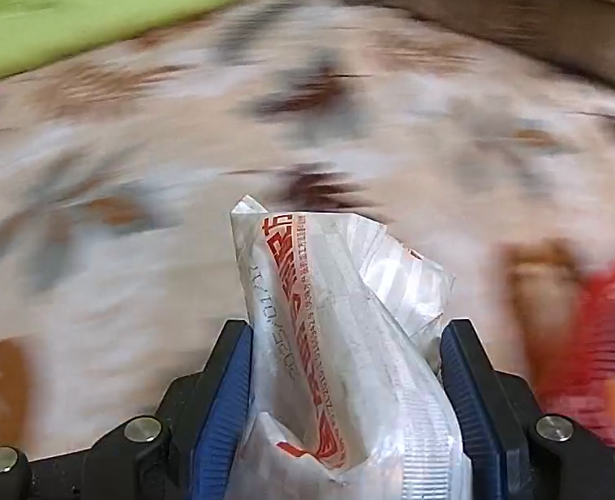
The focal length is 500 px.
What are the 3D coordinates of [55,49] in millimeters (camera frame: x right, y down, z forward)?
(-291, -218, 480)

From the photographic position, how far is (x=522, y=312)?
0.29 m

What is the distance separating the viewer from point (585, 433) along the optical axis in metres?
0.07

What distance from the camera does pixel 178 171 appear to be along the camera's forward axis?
365 mm

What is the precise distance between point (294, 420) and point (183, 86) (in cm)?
42.4

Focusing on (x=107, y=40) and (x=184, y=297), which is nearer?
(x=184, y=297)

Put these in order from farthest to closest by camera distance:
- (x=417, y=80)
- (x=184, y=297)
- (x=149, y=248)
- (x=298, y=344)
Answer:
(x=417, y=80)
(x=149, y=248)
(x=184, y=297)
(x=298, y=344)

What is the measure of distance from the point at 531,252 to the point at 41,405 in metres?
0.32

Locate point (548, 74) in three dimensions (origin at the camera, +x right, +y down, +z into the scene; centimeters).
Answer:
(28.9, -20.9, 52.5)

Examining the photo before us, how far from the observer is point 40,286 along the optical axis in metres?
0.28

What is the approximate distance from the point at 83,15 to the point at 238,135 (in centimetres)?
28.5

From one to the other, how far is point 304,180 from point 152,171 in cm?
11.7

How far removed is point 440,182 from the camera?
0.37 metres

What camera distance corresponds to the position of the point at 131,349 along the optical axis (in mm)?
252

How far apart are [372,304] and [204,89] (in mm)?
405

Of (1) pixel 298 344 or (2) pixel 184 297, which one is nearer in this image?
(1) pixel 298 344

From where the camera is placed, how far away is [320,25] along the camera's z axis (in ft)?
1.88

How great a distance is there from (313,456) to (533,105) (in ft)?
1.61

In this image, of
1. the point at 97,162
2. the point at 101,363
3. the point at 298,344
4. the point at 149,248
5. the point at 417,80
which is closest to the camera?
the point at 298,344

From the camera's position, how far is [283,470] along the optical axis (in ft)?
0.27

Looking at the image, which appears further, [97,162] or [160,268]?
[97,162]

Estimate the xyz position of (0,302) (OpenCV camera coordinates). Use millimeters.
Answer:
(-191, 36, 267)

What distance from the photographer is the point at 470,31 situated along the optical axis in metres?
0.60
